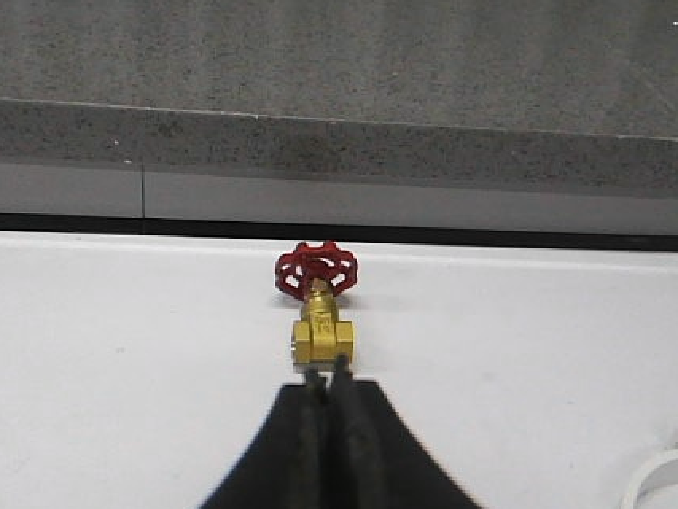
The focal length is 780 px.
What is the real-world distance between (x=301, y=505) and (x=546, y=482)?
348 millimetres

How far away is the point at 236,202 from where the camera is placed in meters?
0.546

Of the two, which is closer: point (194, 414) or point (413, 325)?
point (194, 414)

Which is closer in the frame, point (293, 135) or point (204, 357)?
point (204, 357)

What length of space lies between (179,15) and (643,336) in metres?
0.426

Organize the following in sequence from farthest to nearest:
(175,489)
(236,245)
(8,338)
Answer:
(236,245), (8,338), (175,489)

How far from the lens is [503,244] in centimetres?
59.2

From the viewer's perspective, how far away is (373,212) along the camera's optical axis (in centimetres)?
56.0

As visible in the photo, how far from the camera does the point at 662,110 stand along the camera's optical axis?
1.860 feet

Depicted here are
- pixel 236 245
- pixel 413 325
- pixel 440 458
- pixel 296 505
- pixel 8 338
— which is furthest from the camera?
pixel 236 245

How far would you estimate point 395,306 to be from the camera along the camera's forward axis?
1.670ft

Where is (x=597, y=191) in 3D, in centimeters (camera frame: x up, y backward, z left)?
(4.5, -55.9, -18.3)

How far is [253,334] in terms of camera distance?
0.472 m

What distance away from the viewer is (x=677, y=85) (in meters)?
0.610

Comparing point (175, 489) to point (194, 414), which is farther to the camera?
point (194, 414)

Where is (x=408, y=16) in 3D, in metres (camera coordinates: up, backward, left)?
(0.210, -0.692, -0.061)

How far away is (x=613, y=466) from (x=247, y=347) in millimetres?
212

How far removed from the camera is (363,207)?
0.557 meters

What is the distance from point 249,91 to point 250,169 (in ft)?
0.171

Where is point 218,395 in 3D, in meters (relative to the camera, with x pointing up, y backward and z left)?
(-0.077, -0.428, 0.066)

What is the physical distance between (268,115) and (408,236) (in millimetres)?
146

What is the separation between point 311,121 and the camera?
49.7 cm

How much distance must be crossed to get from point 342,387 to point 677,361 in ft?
1.398
